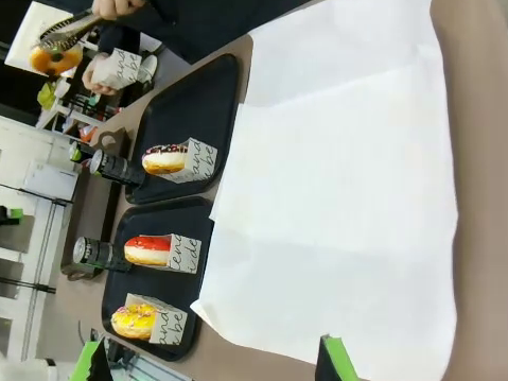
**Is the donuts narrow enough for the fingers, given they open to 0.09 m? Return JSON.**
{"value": true}

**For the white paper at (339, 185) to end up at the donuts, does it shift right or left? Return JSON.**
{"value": "left"}

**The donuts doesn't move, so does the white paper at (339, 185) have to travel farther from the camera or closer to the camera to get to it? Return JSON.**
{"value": "farther"}

